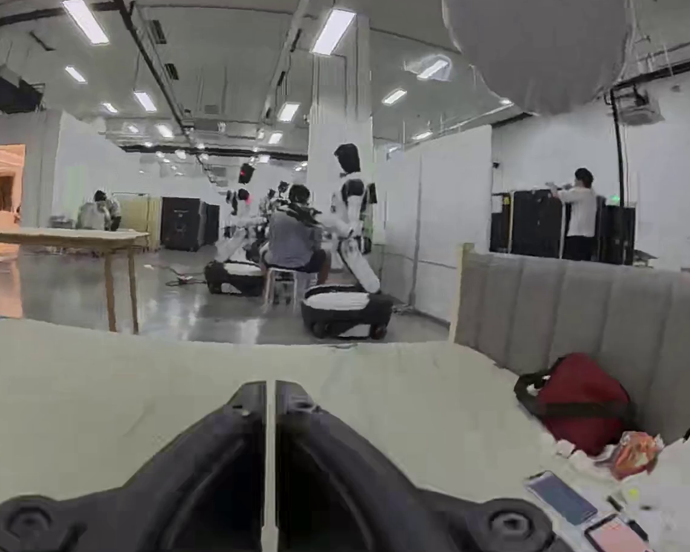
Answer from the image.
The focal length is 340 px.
<question>Camera-to-point at (349,182) range? In centimeters, please. A rough figure will do. Just the number.</question>
<answer>249</answer>
<question>Between the point at (16,297) and the point at (156,11), how much farther out is the latter? In centimeters, please. A rough figure will do. Just the number.</question>
<answer>185</answer>
<question>What's the distance from my viewpoint to the point at (393,251)? In centimeters, please. A rough figure will do. Just the number.</question>
<answer>400</answer>
<question>How far is the point at (138,187) from where the picture was taken? In centimeters, please. A rough figure will do. Just the number.</question>
<answer>651</answer>
<question>Report the depth value at the point at (63,94). In centimeters, please. A rough figure will do. Just the number.</question>
<answer>491</answer>
<question>camera to the point at (139,73) distance pls
In centimeters, please. A rough figure will do. Just the number.</question>
<answer>529</answer>
<question>In the actual world, the point at (349,182) is how far from the point at (156,11)? In centimeters, please. A rough figure will do. Just the number.</question>
<answer>553</answer>
<question>What's the spatial distance between the point at (16,297) and the point at (139,73)? In centimeters, please. A rough figure will do. Just the number.</question>
<answer>539</answer>
